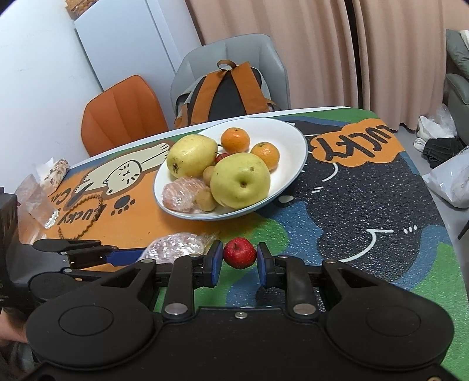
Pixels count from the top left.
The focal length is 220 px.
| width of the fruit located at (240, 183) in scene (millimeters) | 61 |
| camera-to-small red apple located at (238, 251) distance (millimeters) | 128 |
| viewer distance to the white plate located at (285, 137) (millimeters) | 293 |
